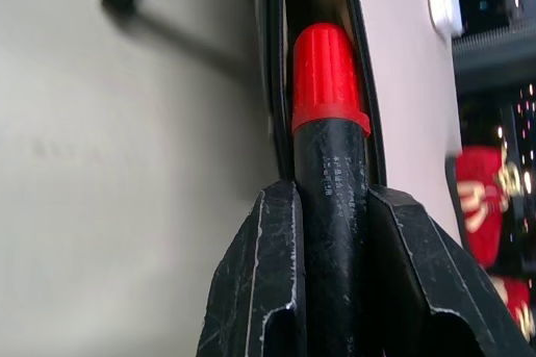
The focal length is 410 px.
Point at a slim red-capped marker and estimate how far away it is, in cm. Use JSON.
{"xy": [327, 108], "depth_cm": 9.9}
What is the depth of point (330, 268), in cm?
7.8
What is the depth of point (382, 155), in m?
0.118
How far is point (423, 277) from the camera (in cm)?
6.2
